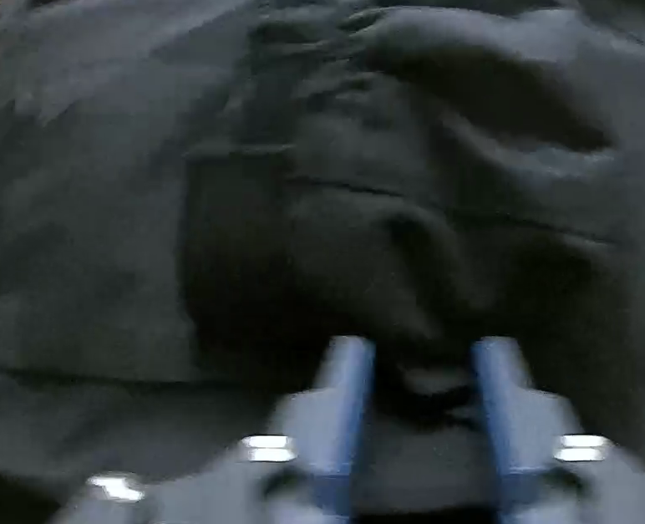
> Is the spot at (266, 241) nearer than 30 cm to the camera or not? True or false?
true
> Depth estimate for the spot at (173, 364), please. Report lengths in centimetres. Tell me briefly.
The depth is 14.8 cm.
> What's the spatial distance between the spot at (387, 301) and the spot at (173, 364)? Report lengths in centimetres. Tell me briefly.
Best guess: 6.5 cm.
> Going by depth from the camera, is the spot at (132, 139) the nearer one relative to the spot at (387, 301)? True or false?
false
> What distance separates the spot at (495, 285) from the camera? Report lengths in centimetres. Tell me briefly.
I'd say 12.8 cm.
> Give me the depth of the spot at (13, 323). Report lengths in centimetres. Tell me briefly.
Around 16.5 cm.
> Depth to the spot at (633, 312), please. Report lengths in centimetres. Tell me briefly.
About 12.3 cm.
